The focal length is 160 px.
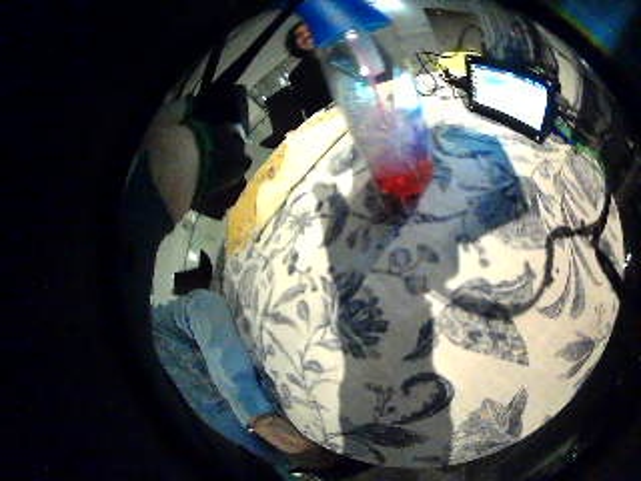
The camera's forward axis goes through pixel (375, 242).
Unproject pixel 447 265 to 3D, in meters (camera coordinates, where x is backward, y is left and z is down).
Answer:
(-0.122, -0.057, 0.018)

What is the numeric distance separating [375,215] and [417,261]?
6.7 centimetres

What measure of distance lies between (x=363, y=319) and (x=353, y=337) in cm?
2.1

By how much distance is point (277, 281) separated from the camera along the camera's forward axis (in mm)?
197

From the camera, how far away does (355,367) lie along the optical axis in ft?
0.39

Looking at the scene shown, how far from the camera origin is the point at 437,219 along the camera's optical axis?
139 millimetres

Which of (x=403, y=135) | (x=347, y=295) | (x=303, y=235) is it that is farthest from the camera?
(x=303, y=235)

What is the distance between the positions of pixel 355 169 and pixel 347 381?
0.25m

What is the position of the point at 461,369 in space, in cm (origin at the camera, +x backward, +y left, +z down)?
(-8.5, -6.3, 9.4)

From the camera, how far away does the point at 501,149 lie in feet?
0.44

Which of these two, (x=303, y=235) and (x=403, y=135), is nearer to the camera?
(x=403, y=135)

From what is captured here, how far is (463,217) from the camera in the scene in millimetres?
129

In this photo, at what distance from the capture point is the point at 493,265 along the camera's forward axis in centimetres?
10.5

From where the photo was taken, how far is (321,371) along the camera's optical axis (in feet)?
0.43

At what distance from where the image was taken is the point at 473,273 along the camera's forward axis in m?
0.11

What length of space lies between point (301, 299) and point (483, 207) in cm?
21.3

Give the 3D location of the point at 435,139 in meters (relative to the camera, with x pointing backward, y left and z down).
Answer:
(-0.173, -0.076, -0.132)

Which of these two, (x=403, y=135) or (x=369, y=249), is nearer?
(x=403, y=135)

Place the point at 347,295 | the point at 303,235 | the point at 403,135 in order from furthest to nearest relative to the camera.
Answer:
1. the point at 303,235
2. the point at 347,295
3. the point at 403,135

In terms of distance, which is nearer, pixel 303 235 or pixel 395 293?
pixel 395 293

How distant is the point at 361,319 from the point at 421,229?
0.318ft

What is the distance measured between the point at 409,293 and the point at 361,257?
0.06m

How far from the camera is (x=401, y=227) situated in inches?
5.95
